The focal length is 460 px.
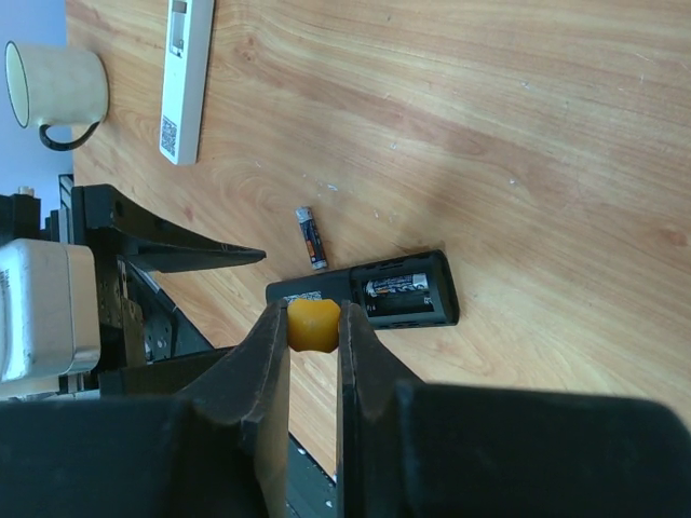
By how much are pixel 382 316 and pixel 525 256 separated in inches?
3.37

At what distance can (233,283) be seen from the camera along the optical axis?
39.8 cm

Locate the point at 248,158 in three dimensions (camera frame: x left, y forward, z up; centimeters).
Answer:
(7.4, 34.8, 7.7)

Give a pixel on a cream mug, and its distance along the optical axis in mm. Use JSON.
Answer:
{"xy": [57, 81], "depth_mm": 466}

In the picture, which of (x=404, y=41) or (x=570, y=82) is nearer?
(x=570, y=82)

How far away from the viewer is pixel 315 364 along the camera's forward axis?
339 mm

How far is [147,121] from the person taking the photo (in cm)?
45.7

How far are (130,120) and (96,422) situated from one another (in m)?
0.530

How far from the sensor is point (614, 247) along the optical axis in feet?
0.624

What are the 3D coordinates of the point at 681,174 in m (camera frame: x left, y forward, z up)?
(-0.118, 0.171, 0.030)

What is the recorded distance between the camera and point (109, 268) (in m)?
0.212

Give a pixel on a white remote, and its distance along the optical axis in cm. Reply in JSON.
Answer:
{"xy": [185, 76], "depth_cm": 35.4}

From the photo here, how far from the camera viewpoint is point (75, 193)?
190 millimetres

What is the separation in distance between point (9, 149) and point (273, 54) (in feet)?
1.823

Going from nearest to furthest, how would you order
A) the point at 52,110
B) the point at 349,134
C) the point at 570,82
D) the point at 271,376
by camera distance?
1. the point at 271,376
2. the point at 570,82
3. the point at 349,134
4. the point at 52,110

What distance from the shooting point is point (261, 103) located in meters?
0.324

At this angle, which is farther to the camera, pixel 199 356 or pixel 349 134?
pixel 349 134

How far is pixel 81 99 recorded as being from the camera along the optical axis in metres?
0.489

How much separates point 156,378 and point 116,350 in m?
0.030

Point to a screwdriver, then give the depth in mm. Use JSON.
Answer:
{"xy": [312, 329], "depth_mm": 124}
